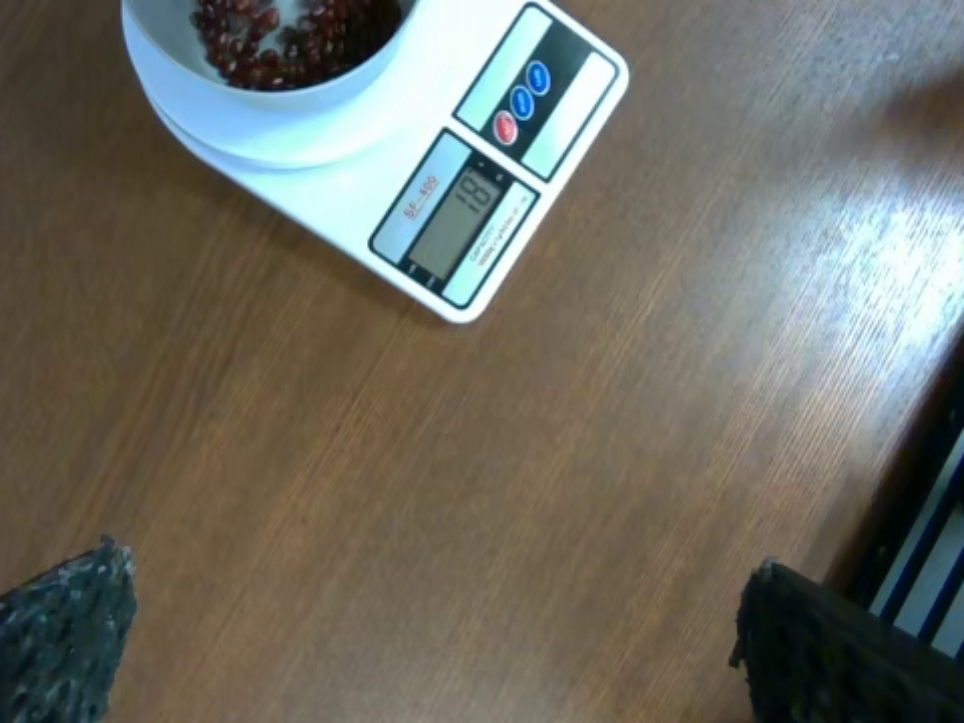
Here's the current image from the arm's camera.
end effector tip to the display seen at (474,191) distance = 24 cm.
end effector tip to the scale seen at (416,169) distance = 24 cm.
